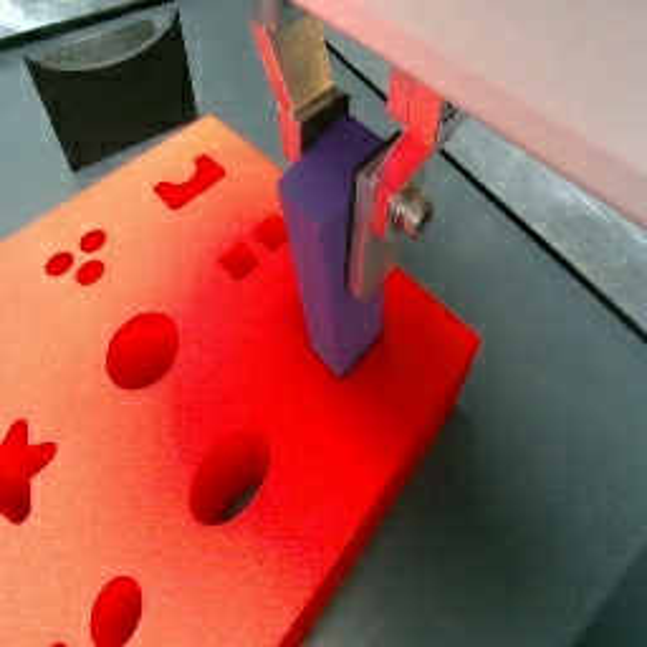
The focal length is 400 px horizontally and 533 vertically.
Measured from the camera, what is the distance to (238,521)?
151 mm

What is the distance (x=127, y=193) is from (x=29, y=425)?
0.122 meters

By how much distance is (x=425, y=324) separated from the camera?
7.75 inches

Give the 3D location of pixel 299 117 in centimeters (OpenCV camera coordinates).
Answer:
(-0.5, -5.0, 12.6)

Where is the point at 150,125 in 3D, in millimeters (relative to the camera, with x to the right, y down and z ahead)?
(-153, -140, 364)

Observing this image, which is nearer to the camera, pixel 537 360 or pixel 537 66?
pixel 537 66

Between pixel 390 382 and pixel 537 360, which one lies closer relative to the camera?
pixel 390 382

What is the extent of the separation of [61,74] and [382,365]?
305 mm

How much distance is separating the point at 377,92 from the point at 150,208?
0.259 meters

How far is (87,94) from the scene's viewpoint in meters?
0.322

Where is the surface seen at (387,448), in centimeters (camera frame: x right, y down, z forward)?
(3.0, 3.8, 16.5)

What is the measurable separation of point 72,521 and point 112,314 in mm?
79

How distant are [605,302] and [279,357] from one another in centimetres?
22.6

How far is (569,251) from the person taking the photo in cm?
27.5

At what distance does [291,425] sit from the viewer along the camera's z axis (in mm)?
170

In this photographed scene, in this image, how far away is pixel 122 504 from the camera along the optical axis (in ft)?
0.505

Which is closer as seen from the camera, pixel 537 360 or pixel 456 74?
pixel 456 74

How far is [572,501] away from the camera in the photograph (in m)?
0.203

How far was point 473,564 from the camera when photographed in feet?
0.619

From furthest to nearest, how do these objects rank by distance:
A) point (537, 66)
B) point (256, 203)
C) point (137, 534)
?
point (256, 203) → point (137, 534) → point (537, 66)

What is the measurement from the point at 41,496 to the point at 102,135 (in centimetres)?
27.0

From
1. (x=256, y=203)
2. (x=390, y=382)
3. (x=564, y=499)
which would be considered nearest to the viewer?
(x=390, y=382)

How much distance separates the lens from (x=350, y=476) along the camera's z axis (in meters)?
0.160
